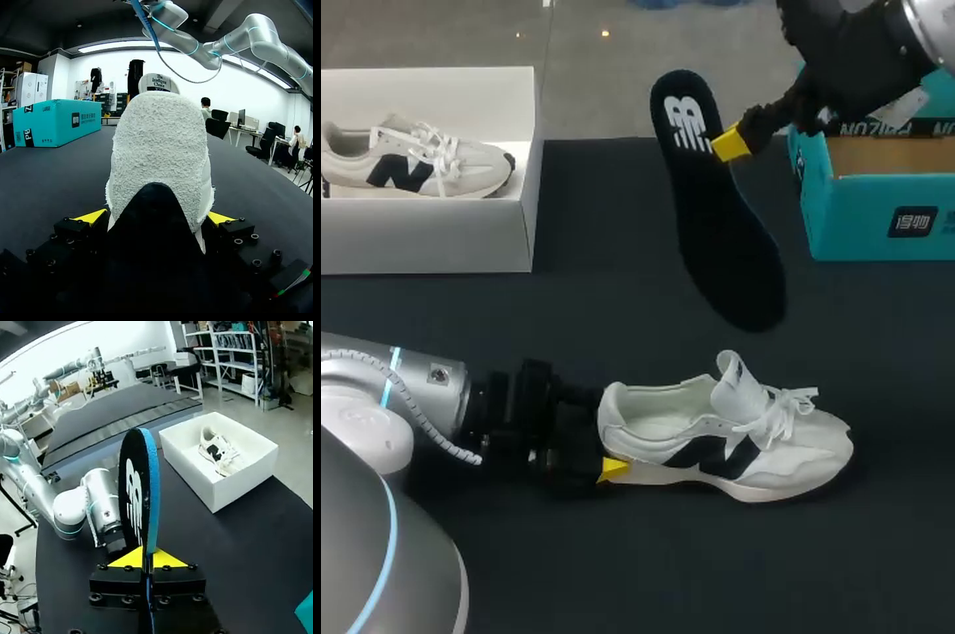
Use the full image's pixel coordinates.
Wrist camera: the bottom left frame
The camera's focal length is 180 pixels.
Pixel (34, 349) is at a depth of 277 cm.
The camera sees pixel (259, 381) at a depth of 256 cm.
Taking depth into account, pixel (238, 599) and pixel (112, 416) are 151 cm apart.
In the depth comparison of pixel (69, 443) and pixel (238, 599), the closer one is pixel (238, 599).
